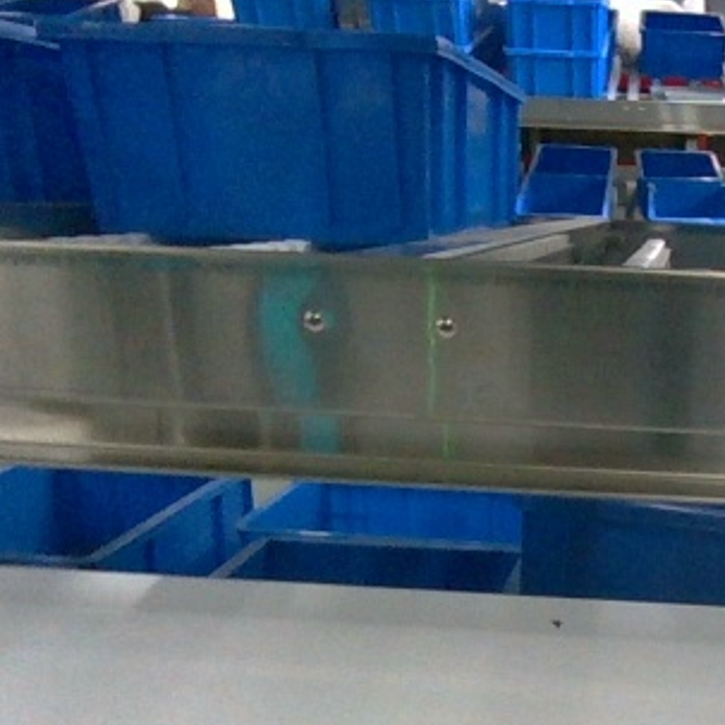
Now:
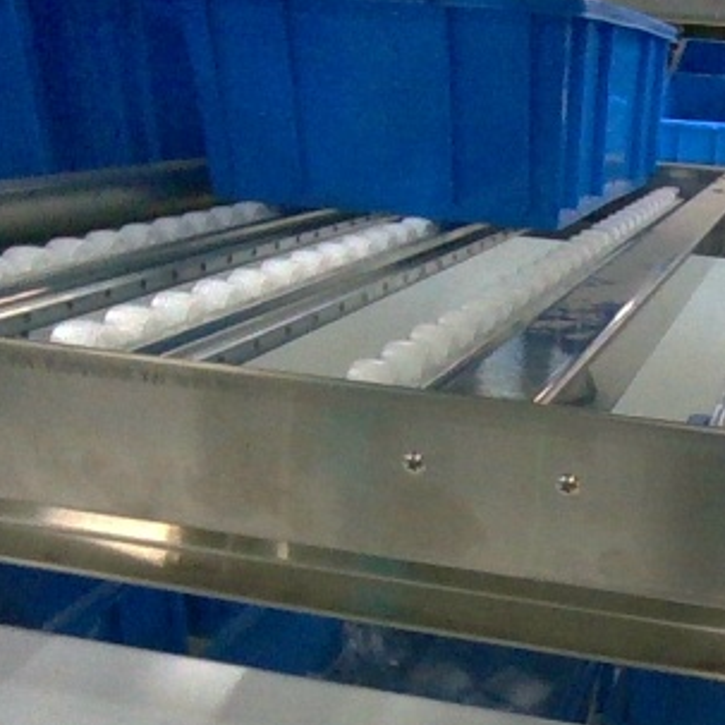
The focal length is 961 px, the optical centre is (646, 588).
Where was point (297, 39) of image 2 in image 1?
[178, 83]
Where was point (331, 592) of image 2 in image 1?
[243, 454]
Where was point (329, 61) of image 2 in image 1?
[208, 102]
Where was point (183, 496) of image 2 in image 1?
[107, 372]
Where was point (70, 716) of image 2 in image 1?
out of view
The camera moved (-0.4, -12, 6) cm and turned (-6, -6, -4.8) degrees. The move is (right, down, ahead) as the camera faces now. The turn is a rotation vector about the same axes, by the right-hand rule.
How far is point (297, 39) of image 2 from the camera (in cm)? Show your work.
Same point in image 1: (178, 83)
Lens distortion: small
Without the rotation = (178, 83) rotated by (6, 6, 4.8) degrees = (320, -63)
Parallax in y = -63 - 39 = -102 px
Pixels from centre = -63 - 588 = -651 px
Depth = (focal length * move down - pixels from centre * move ahead) / parallax = (961 * (-12) - (-651) * 6) / (-102) = (-11532 - (-3906)) / (-102) = -7626 / (-102) = 74.8 cm
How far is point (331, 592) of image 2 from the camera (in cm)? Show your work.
Same point in image 1: (243, 454)
Lens distortion: small
Without the rotation = (243, 454) rotated by (6, 6, 4.8) degrees = (366, 328)
Parallax in y = 328 - 592 = -264 px
Pixels from centre = 328 - 588 = -260 px
Depth = (focal length * move down - pixels from centre * move ahead) / parallax = (961 * (-12) - (-260) * 6) / (-264) = (-11532 - (-1560)) / (-264) = -9972 / (-264) = 37.8 cm
